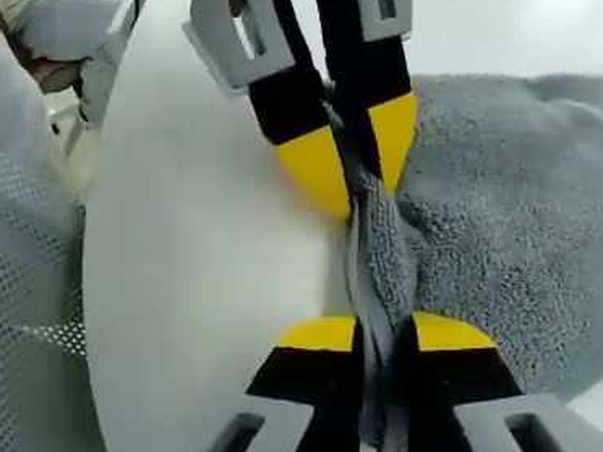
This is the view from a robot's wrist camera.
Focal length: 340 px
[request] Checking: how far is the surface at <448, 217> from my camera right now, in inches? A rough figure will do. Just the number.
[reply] 5
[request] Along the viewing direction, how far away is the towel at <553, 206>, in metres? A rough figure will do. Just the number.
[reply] 0.13
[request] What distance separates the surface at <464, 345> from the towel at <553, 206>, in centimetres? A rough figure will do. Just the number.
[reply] 10
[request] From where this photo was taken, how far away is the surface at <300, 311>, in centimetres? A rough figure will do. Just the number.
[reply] 13
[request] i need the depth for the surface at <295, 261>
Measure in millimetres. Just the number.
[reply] 139
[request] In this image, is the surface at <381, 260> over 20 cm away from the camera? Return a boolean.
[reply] False
